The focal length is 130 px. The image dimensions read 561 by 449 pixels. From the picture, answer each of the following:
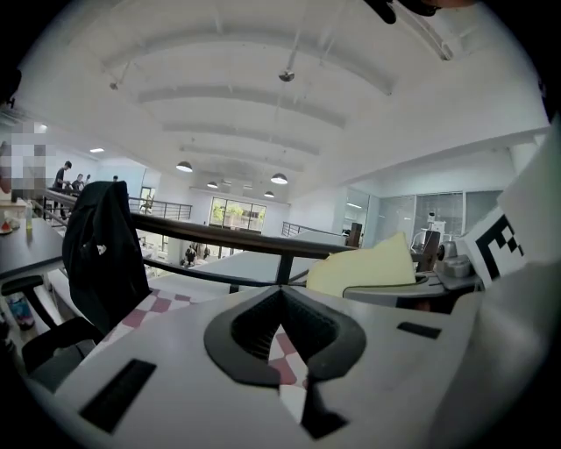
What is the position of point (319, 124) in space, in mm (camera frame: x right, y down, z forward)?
(984, -2423, 2728)

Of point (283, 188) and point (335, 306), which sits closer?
point (335, 306)

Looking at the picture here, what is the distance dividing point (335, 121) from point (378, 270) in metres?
3.689

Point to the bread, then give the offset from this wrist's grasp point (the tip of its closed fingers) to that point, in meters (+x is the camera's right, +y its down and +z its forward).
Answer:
[365,264], offset (0.081, -0.010, 0.010)

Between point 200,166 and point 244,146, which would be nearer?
point 244,146

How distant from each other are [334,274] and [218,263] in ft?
6.899

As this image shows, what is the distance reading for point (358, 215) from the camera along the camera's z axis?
3669mm

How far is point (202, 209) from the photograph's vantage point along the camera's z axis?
18.116 feet

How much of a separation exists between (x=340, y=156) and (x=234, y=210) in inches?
180.43

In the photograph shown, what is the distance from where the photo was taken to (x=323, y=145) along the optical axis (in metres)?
3.483

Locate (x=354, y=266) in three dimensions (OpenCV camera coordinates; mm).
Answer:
(79, 45, 124)

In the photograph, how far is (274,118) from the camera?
2826 mm

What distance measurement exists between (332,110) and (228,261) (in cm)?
367.1

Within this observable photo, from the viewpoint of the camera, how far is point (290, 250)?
0.575 metres

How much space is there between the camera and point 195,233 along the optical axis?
1.624 ft

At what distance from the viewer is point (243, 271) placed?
1927 millimetres

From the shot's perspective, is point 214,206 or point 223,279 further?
point 214,206

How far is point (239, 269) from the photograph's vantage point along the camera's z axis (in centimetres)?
192.2
